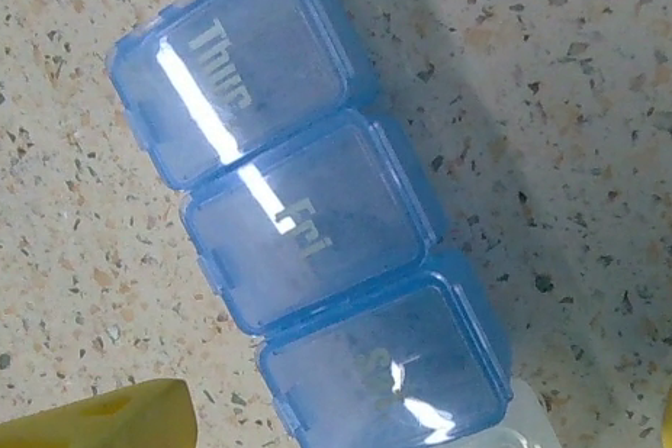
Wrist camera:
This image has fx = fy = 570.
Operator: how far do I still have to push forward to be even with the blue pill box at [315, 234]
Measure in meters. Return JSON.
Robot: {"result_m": 0.014}
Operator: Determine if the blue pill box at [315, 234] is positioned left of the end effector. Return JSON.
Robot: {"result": true}
